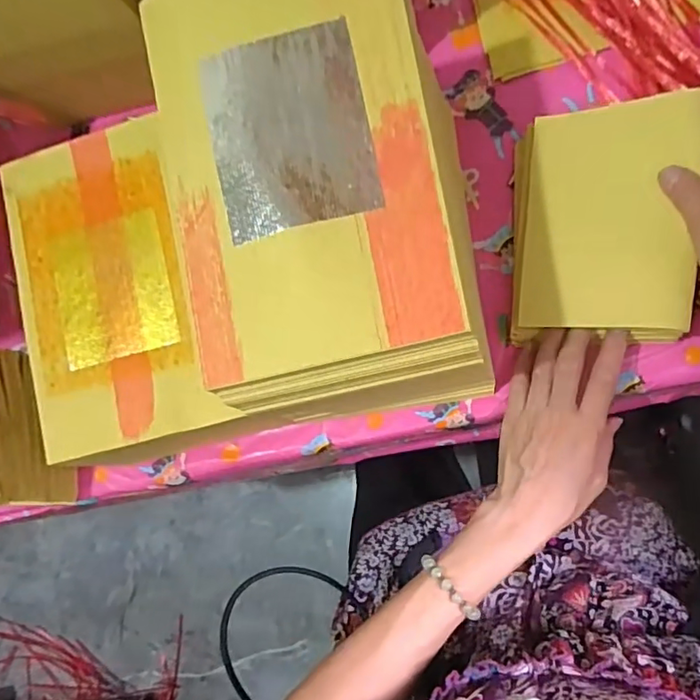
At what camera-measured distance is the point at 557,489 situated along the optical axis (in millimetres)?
371

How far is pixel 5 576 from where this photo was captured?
1.402 m

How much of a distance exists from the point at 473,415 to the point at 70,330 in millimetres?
305

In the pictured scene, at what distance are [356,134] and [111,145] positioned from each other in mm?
223

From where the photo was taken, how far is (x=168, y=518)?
4.267 feet

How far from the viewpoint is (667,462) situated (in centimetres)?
90.9

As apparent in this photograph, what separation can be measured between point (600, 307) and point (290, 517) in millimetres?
1012

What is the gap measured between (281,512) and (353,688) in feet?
3.146

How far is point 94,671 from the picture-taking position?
1.299 meters

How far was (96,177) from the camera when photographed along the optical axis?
0.473 metres

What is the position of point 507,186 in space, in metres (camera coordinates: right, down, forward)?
(0.127, -0.124, 0.459)

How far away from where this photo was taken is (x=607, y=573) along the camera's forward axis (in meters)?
0.432

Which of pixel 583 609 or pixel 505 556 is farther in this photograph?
pixel 583 609

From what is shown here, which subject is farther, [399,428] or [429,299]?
[399,428]

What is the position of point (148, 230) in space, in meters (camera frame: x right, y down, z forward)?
(-0.139, -0.079, 0.450)

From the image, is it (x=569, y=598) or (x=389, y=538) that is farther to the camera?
(x=389, y=538)

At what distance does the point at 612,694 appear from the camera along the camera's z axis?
26.9cm

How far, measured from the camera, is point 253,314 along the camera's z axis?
1.102 feet

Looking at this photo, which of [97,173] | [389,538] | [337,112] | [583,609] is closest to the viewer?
[337,112]

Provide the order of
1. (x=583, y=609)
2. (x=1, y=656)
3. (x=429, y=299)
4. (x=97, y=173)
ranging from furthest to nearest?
(x=1, y=656)
(x=97, y=173)
(x=583, y=609)
(x=429, y=299)

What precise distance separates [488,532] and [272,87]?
0.988 ft

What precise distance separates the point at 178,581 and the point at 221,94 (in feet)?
3.957

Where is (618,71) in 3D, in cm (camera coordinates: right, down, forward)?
(20.6, -20.6, 44.3)
